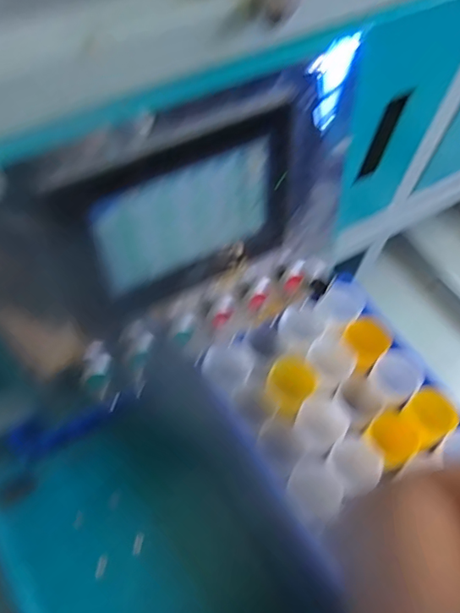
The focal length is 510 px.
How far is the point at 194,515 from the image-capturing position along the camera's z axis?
25.87 inches

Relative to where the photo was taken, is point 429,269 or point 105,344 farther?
point 429,269

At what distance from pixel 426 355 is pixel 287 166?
1.981ft

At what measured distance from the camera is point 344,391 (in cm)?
67.1

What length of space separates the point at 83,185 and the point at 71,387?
0.20 m

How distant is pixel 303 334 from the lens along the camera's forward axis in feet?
2.32

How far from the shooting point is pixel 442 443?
645 mm

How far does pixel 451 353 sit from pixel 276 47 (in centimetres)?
70.7

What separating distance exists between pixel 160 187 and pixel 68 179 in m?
0.07

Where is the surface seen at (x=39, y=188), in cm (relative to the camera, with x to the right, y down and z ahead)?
(-12.4, -7.6, 33.0)

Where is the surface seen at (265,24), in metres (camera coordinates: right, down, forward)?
(0.023, -0.186, 0.353)

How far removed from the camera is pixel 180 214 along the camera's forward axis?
0.41 m

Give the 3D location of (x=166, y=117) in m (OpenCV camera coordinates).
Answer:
(-0.045, -0.130, 0.360)

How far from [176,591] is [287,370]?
12.56 inches

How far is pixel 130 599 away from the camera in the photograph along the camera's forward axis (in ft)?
1.99

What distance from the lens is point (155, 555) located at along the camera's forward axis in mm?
638

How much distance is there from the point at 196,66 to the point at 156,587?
1.930ft

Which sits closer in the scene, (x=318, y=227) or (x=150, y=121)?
(x=150, y=121)

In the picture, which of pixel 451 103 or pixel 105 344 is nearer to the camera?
pixel 105 344

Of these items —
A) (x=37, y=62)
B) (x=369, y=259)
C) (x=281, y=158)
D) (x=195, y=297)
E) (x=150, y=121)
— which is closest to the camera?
(x=37, y=62)

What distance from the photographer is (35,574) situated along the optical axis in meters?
0.59

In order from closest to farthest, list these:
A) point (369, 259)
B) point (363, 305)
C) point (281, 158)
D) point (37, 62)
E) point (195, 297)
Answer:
1. point (37, 62)
2. point (281, 158)
3. point (195, 297)
4. point (363, 305)
5. point (369, 259)

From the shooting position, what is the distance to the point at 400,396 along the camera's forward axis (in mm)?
675
